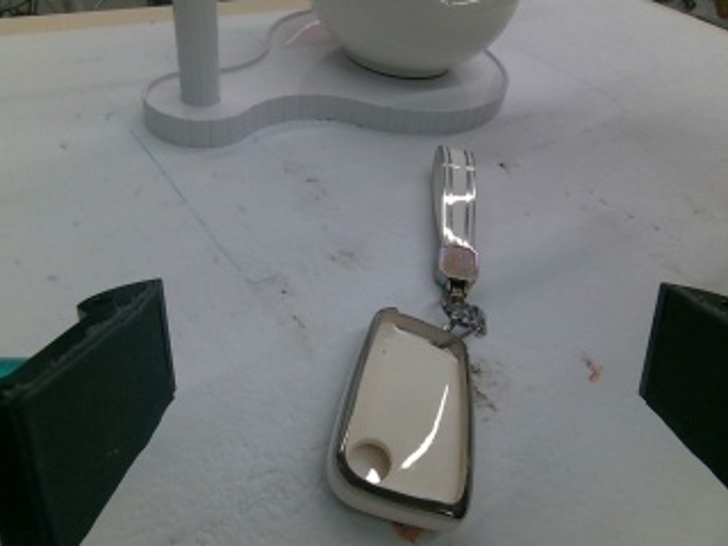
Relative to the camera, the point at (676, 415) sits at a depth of 7.6 cm.
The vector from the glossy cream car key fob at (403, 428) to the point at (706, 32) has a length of 66.0 cm.
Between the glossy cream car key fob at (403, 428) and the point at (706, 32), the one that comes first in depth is the glossy cream car key fob at (403, 428).
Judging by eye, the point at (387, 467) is 13.9 cm from the camera.
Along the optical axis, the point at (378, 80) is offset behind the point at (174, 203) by 8.9 cm.
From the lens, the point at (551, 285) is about 22.3 cm away.
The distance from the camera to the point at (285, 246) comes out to 21.4 cm.
